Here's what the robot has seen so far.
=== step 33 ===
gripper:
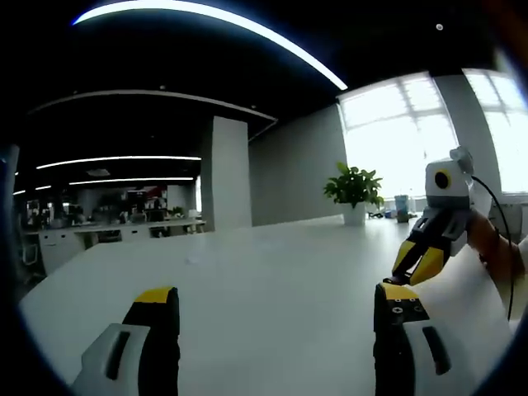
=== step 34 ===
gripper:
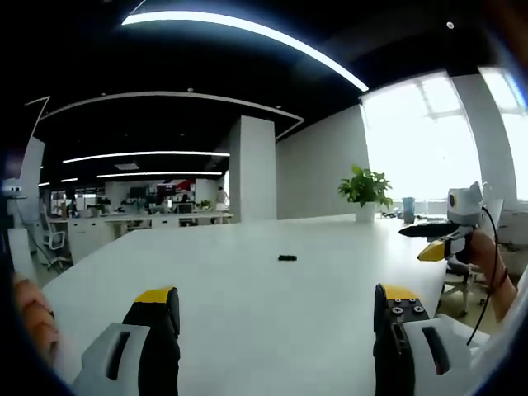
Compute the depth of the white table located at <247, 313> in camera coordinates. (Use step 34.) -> 0.6 feet
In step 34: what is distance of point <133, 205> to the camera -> 9.7 feet
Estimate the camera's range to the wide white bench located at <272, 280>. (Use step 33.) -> 0.9 feet
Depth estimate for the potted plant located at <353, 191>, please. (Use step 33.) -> 2.7 feet
